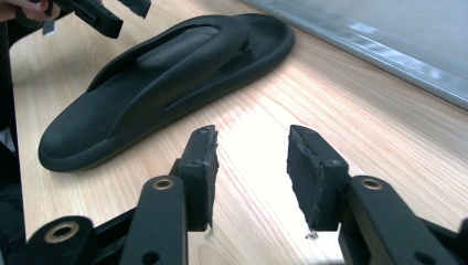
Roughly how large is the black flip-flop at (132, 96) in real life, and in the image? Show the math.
Physical size ≈ 27.8 cm
Opposite edges: (39, 147), (276, 19)
Size in the image = √((276 - 39)² + (147 - 19)²) = 269 px
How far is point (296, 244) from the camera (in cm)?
16.3
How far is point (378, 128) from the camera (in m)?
0.20
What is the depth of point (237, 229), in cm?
17.6
